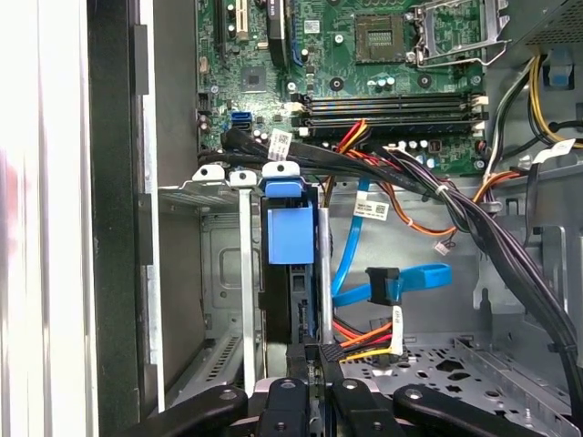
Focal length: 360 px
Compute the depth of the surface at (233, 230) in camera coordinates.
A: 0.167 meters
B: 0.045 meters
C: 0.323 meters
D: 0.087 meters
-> C
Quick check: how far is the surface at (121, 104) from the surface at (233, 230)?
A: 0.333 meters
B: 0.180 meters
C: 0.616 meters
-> B
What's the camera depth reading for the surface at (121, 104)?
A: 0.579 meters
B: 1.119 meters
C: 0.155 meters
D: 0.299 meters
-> C
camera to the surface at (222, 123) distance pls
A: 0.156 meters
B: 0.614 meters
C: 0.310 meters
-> C
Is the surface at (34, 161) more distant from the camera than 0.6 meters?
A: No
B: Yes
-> A
